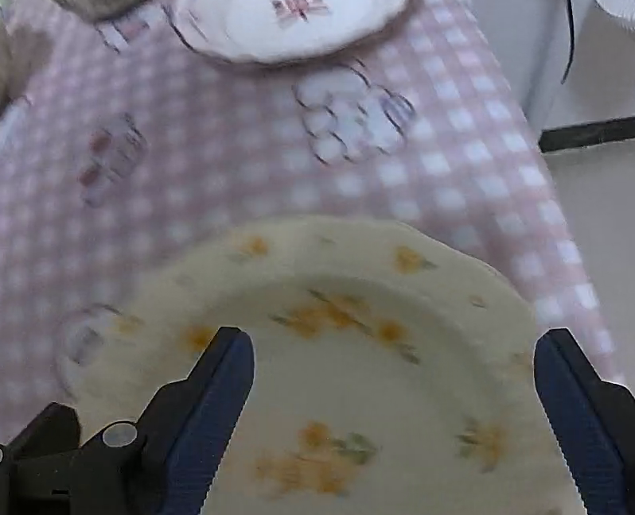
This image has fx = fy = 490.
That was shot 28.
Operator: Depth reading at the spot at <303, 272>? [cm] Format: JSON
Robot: {"result_cm": 19.2}
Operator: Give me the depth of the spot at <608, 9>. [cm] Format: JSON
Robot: {"result_cm": 43.4}
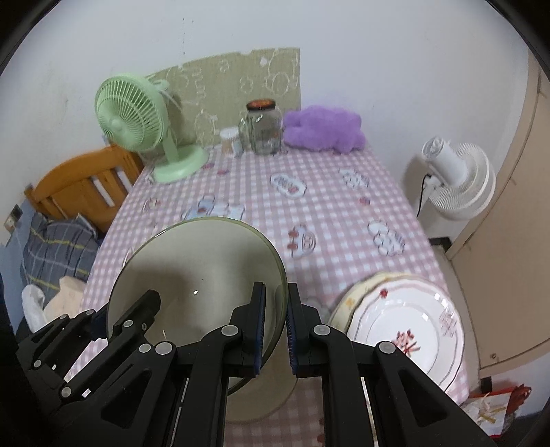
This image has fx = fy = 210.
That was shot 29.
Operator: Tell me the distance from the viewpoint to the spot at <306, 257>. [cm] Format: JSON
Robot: {"result_cm": 32.8}
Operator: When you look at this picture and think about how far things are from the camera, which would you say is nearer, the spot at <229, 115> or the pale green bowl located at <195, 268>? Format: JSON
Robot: {"result": "pale green bowl located at <195, 268>"}
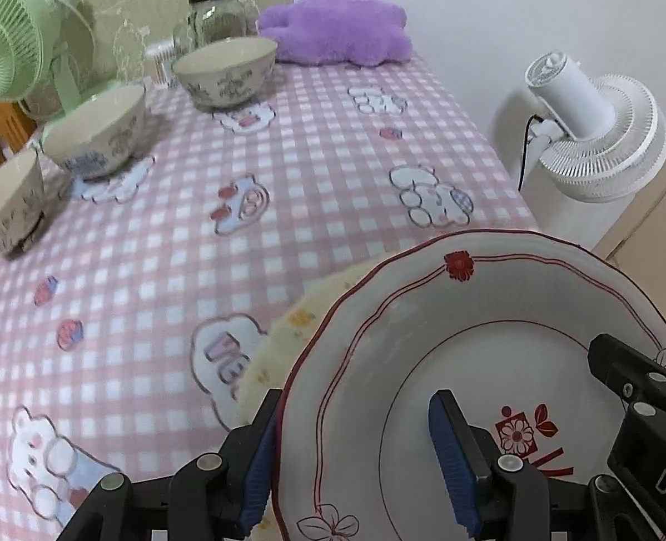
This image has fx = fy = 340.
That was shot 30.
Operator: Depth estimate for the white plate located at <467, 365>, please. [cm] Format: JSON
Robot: {"result_cm": 11.9}
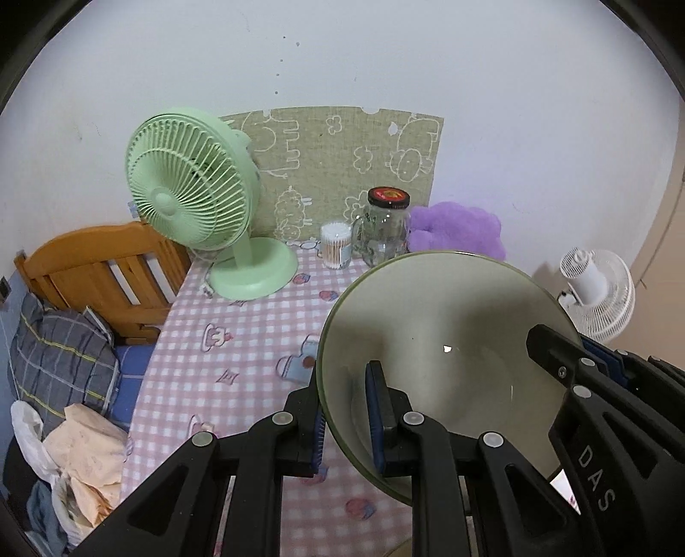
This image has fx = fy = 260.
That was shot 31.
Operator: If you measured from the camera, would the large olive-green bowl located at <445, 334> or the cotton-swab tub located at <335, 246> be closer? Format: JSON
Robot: {"result": "large olive-green bowl"}
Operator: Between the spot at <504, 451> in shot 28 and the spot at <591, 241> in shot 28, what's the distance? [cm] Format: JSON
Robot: {"result_cm": 95.4}
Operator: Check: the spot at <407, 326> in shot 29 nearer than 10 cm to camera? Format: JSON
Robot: {"result": false}
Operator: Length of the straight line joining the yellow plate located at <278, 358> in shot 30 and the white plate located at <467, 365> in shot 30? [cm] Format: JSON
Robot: {"result_cm": 8.2}
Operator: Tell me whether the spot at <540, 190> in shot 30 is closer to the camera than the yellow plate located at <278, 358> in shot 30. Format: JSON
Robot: {"result": false}
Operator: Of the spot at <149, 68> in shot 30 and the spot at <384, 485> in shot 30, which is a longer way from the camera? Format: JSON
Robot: {"result": "spot at <149, 68> in shot 30"}
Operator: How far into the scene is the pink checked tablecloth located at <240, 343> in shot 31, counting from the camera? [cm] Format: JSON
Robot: {"result_cm": 36.0}
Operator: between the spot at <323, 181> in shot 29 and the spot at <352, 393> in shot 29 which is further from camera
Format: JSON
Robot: {"result": "spot at <323, 181> in shot 29"}
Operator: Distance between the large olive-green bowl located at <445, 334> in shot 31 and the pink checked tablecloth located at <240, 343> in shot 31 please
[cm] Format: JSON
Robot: {"result_cm": 30.5}
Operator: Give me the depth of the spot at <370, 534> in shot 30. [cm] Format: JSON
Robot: {"result_cm": 8.2}
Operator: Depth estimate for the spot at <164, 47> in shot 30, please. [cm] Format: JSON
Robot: {"result_cm": 36.3}
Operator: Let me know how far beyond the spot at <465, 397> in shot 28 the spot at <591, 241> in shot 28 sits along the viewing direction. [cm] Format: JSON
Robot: {"result_cm": 77.7}
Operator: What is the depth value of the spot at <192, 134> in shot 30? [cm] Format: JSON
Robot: {"result_cm": 32.9}
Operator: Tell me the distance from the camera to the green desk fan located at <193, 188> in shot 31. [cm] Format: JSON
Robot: {"result_cm": 23.1}
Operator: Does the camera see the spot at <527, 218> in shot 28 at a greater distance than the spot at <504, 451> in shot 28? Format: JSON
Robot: {"result": true}
